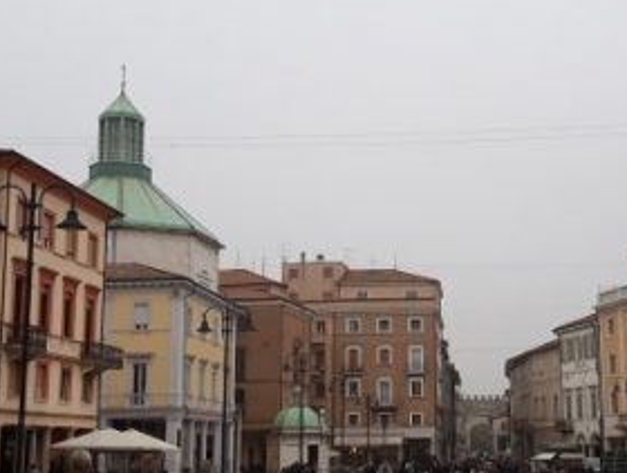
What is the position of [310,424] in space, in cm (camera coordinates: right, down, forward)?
(-17, 1118, 7041)

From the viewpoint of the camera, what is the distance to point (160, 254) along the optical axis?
6765cm

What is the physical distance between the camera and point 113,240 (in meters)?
67.5

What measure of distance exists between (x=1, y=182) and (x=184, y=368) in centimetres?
2203

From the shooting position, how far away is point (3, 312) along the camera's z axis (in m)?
43.1

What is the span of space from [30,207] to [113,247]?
4372 centimetres

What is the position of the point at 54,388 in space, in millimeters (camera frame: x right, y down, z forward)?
(-10027, 5933, 46839)

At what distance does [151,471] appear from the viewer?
162ft

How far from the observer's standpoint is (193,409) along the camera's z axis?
63.9m

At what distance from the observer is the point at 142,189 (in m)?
70.4

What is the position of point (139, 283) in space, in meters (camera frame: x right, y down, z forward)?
(-9.04, 2.47, 62.67)

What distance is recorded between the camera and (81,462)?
11010 millimetres

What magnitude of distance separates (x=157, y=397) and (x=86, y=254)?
45.3ft

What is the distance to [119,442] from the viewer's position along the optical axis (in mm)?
38266

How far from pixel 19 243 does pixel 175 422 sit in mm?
20263

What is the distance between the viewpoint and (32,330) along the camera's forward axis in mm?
42976
